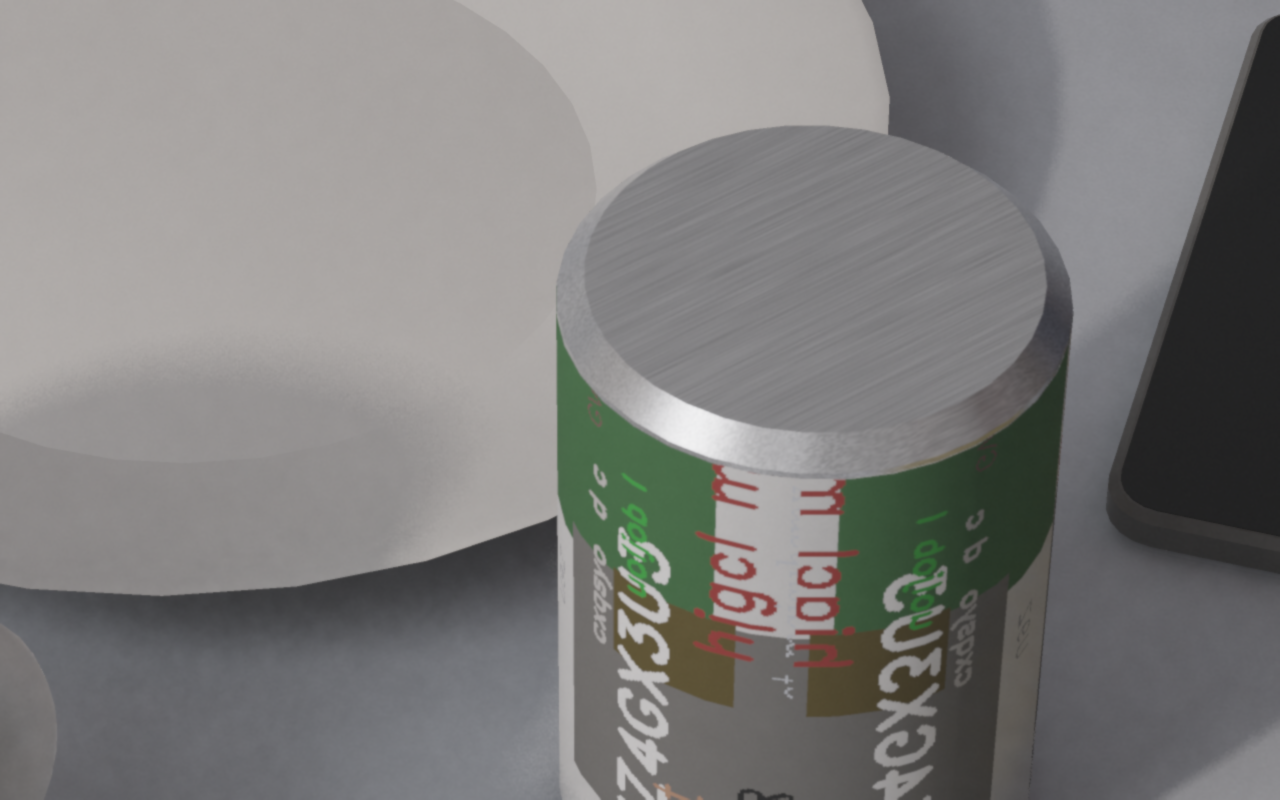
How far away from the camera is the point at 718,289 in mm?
685

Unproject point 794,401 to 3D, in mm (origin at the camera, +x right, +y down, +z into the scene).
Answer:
(21, 0, 668)

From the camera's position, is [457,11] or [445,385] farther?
[457,11]

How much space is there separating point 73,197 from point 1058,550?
0.190m

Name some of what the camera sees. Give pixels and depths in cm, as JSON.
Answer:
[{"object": "can", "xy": [806, 475], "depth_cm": 66.3}]

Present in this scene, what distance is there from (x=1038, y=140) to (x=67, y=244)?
177mm

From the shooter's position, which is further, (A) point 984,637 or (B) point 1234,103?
(B) point 1234,103

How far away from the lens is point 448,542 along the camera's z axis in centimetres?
76.8

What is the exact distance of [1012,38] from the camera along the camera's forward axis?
35.48 inches

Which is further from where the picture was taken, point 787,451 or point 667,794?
point 667,794

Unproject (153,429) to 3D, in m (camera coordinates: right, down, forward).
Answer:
(-0.082, 0.005, 0.817)

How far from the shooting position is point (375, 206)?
2.818 feet

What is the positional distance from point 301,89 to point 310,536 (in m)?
0.131

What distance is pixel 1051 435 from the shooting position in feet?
2.258

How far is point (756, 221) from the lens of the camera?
69.5 centimetres

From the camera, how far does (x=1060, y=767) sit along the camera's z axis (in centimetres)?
76.7

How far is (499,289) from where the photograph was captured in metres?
0.843

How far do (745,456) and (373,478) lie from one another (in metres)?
0.149
